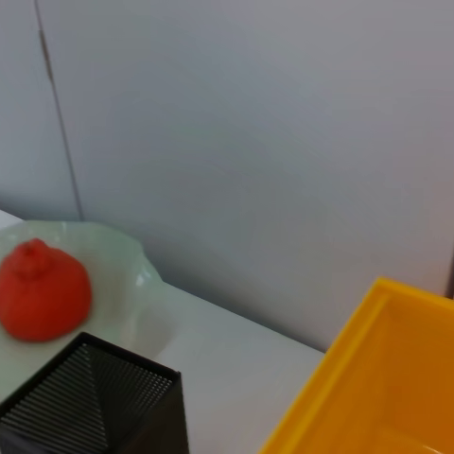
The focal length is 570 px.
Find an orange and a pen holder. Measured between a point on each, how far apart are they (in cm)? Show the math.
Orange: at (42, 288), depth ≈ 46.3 cm
Pen holder: at (89, 402), depth ≈ 31.6 cm
Difference across the image ≈ 8.5 cm
Depth difference = 46.3 − 31.6 = 14.7 cm
Total distance = √(difference across the image² + depth difference²) = √(8.5² + 14.7²) = 17.0 cm
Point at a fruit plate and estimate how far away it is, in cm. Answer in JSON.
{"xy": [128, 258], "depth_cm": 53.1}
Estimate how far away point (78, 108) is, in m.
0.558
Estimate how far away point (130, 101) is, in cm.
51.5
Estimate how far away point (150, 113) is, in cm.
50.7
